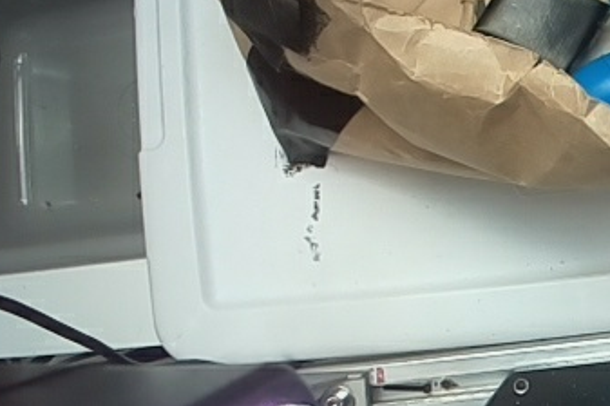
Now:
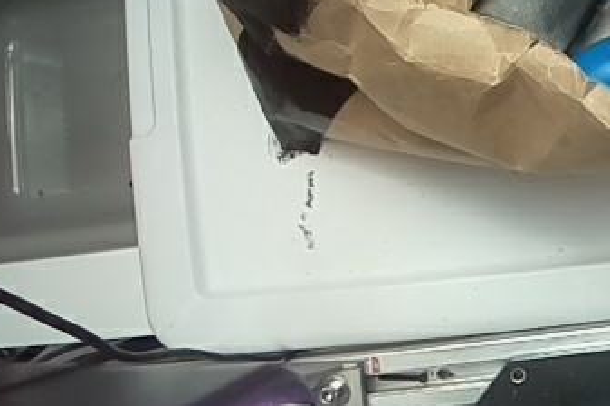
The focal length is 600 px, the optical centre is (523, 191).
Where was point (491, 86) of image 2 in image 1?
[495, 104]
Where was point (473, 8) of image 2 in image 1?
[477, 25]
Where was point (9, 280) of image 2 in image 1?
[19, 290]
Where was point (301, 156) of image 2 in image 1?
[307, 169]
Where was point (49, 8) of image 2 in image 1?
[59, 22]
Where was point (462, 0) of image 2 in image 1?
[466, 17]
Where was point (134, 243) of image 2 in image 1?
[142, 254]
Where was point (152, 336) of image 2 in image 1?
[160, 346]
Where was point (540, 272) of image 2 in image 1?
[542, 284]
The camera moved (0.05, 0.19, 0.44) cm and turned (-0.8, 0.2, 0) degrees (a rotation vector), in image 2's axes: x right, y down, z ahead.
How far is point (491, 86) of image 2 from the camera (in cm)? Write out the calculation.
Same point in image 1: (495, 104)
Lens distortion: small
Without the rotation = (495, 104) rotated by (0.8, -0.2, 0) degrees = (493, 95)
Parallax in y = 95 - 86 = 9 px, too small to triangulate
Estimated depth ≈ 16.9 cm
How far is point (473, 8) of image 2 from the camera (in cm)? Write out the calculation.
Same point in image 1: (477, 25)
Lens distortion: small
Without the rotation = (477, 25) rotated by (0.8, -0.2, 0) degrees = (475, 16)
Parallax in y = 16 - 8 = 8 px, too small to triangulate
Estimated depth ≈ 26.8 cm
